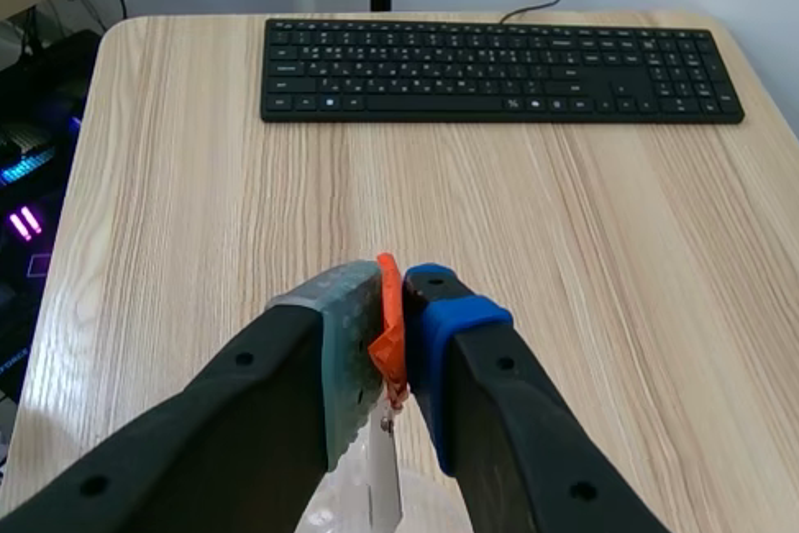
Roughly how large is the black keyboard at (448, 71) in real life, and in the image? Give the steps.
Real size ≈ 41.0 cm
Edge pixels: (263, 70), (727, 74)
Apparent size = √((727 − 263)² + (74 − 70)²) = 464 px
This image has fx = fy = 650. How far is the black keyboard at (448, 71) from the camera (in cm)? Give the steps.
Distance = focal length × real size ÷ apparent size = 650 × 41.0 ÷ 464 = 57.4 cm
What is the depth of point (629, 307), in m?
0.445
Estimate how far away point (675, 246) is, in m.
0.481
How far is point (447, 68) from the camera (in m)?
0.548
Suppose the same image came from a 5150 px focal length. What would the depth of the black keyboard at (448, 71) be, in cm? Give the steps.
Distance = focal length × real size ÷ apparent size = 5150 × 41.0 ÷ 464 = 455.1 cm
